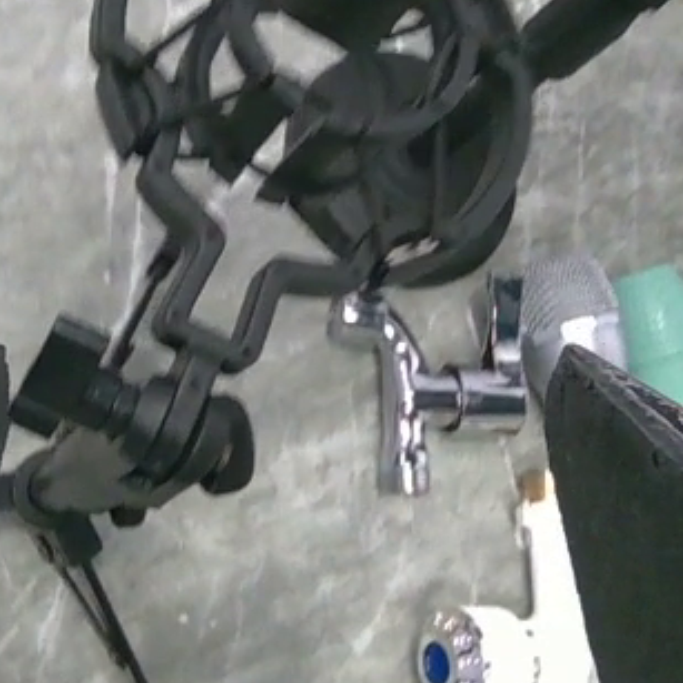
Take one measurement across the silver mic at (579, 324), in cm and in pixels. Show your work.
True span ≈ 4.1 cm
Edge pixels: (520, 333), (617, 319)
Span in the image = sqrt((617 - 520)^2 + (333 - 319)^2) = 98 px
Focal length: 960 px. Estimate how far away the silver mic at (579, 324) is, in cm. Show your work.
Depth = focal length * true span / span in the image = 960 * 4.1 / 98 = 40.2 cm
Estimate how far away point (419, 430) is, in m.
0.376
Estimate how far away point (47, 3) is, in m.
0.388
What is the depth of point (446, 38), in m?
0.193
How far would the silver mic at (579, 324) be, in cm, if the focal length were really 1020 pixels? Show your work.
Depth = focal length * true span / span in the image = 1020 * 4.1 / 98 = 42.7 cm
